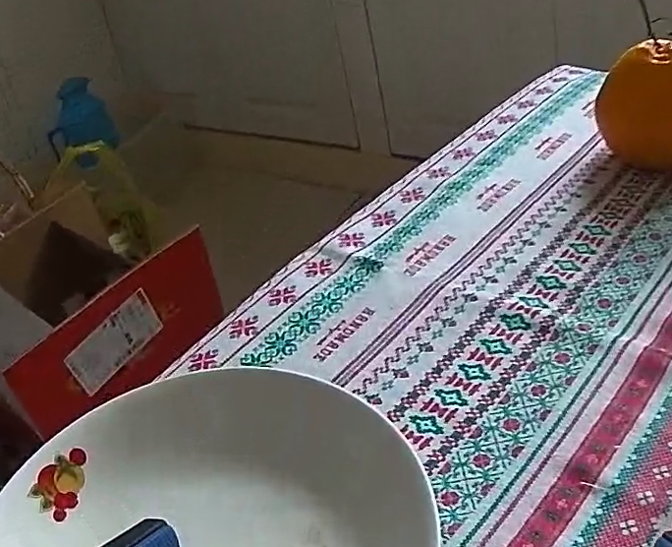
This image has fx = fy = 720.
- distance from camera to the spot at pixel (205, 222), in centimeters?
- Approximately 167.6 centimeters.
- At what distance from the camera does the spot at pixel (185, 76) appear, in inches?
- Looks like 71.0 inches.
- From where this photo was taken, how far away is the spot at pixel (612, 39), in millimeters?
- Its depth is about 1078 millimeters.
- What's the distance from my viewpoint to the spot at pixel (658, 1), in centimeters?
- It's about 98.8 centimeters away.
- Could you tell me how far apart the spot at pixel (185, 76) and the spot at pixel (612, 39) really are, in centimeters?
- Just about 110.2 centimeters.
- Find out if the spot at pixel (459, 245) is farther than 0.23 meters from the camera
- yes
